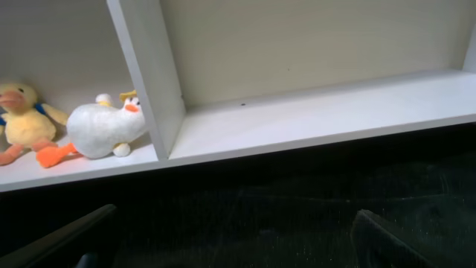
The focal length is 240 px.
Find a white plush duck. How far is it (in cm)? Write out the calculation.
Location: (105, 126)
Endpoints: (85, 104), (93, 157)
Span in the image = √((93 - 85)² + (157 - 104)²) = 54 px
Real span ≈ 7.6 cm
Depth = focal length · real span / span in the image = 240 · 7.6 / 54 = 33.8 cm
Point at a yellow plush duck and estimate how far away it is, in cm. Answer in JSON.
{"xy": [25, 123], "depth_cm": 39.0}
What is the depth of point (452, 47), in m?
0.471
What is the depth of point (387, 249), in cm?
7.4
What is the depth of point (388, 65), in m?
0.478
